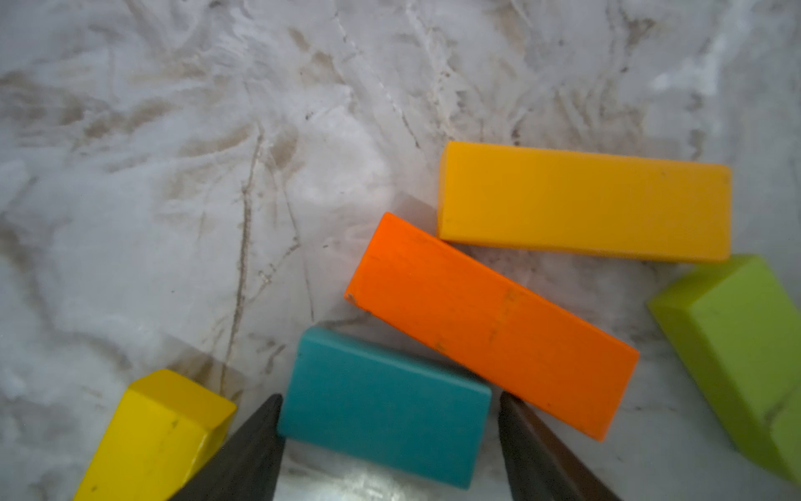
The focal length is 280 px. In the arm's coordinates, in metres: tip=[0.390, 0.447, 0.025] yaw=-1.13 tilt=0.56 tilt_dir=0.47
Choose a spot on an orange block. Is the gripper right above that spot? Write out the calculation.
Orange block: pixel (489, 325)
Spot straight below the gripper: (396, 409)
Gap right in the picture ≈ 0.029 m
Gap up in the picture ≈ 0.028 m
Picture right, in the arm's axes = (cos(yaw), sin(yaw)) = (cos(-1.13), sin(-1.13)) = (0.427, -0.904)
Picture up, in the arm's axes = (-sin(yaw), cos(yaw)) = (0.904, 0.427)
Move = gap right × picture right + gap up × picture up = 0.029 × (0.427, -0.904) + 0.028 × (0.904, 0.427) = (0.038, -0.014) m
New position = tip + move = (0.390, 0.447) + (0.038, -0.014) = (0.428, 0.433) m
Length of the move = √(0.038² + (-0.014)²) = 0.040 m
Lined up (within 0.02 m)? 0.040 ≥ 0.02, so no
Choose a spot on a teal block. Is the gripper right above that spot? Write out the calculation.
Teal block: pixel (381, 412)
Spot straight below the gripper: (396, 409)
Gap right in the picture ≈ -0.005 m
Gap up in the picture ≈ 0.004 m
Picture right, in the arm's axes = (cos(yaw), sin(yaw)) = (cos(-1.13), sin(-1.13)) = (0.427, -0.904)
Picture up, in the arm's axes = (-sin(yaw), cos(yaw)) = (0.904, 0.427)
Move = gap right × picture right + gap up × picture up = -0.005 × (0.427, -0.904) + 0.004 × (0.904, 0.427) = (0.001, 0.006) m
New position = tip + move = (0.390, 0.447) + (0.001, 0.006) = (0.391, 0.453) m
Length of the move = √(0.001² + 0.006²) = 0.006 m
Lined up (within 0.02 m)? 0.006 < 0.02, so yes
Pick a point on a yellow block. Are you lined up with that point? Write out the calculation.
Yellow block: pixel (160, 433)
Spot straight below the gripper: (396, 409)
Gap right in the picture ≈ -0.071 m
Gap up in the picture ≈ -0.002 m
Picture right, in the arm's axes = (cos(yaw), sin(yaw)) = (cos(-1.13), sin(-1.13)) = (0.427, -0.904)
Picture up, in the arm's axes = (-sin(yaw), cos(yaw)) = (0.904, 0.427)
Move = gap right × picture right + gap up × picture up = -0.071 × (0.427, -0.904) + (-0.002) × (0.904, 0.427) = (-0.032, 0.063) m
New position = tip + move = (0.390, 0.447) + (-0.032, 0.063) = (0.358, 0.510) m
Length of the move = √((-0.032)² + 0.063²) = 0.071 m
Lined up (within 0.02 m)? 0.071 ≥ 0.02, so no
